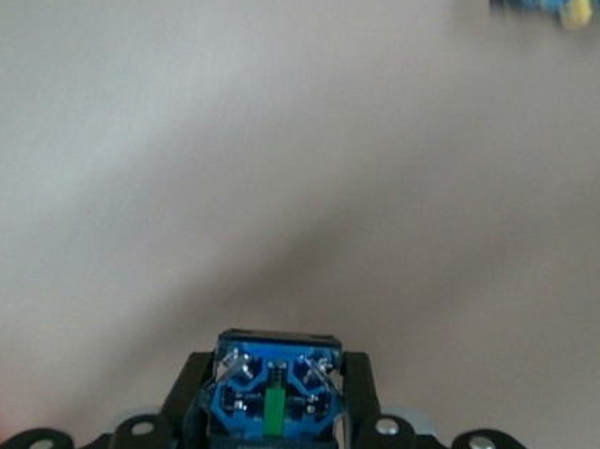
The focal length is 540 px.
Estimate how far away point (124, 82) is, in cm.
23.1
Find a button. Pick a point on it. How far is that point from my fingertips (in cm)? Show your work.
Where the fingertips would meet: at (276, 383), depth ≈ 16.4 cm
Button: at (276, 413), depth ≈ 14.4 cm
Ahead = object depth − fingertip depth = 14.4 − 16.4 = -2.0 cm
Right of the fingertips ≈ 0.1 cm
Down from the fingertips ≈ 0.1 cm
Total distance = √(ahead² + right² + down²) = √((-2.0)² + 0.1² + 0.1²) = 2.0 cm
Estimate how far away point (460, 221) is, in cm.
26.6
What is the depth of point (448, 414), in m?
0.274
